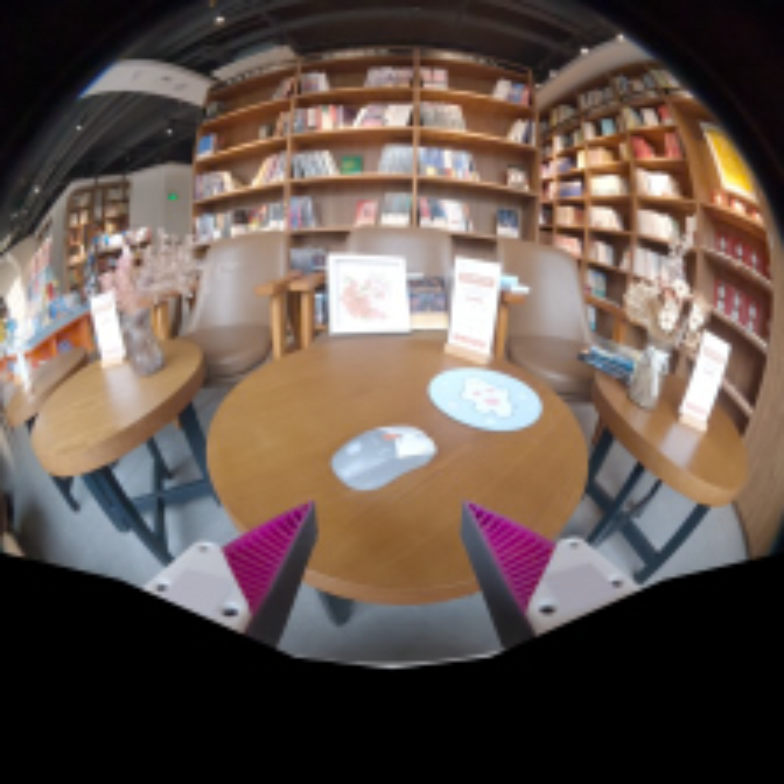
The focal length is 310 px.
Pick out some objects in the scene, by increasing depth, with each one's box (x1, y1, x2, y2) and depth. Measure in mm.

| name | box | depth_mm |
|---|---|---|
| grey computer mouse | [332, 427, 438, 490] | 329 |
| light blue mouse pad | [427, 368, 542, 430] | 502 |
| glass vase | [122, 308, 164, 374] | 512 |
| white sign stand | [444, 256, 500, 364] | 582 |
| white framed picture | [326, 256, 410, 336] | 1040 |
| book | [410, 273, 448, 329] | 1109 |
| brown leather chair | [290, 224, 455, 346] | 1150 |
| brown leather chair | [182, 231, 290, 385] | 1175 |
| brown leather chair | [497, 238, 595, 402] | 1186 |
| book | [340, 154, 364, 175] | 1733 |
| book | [497, 206, 522, 238] | 1842 |
| book | [354, 200, 378, 228] | 1942 |

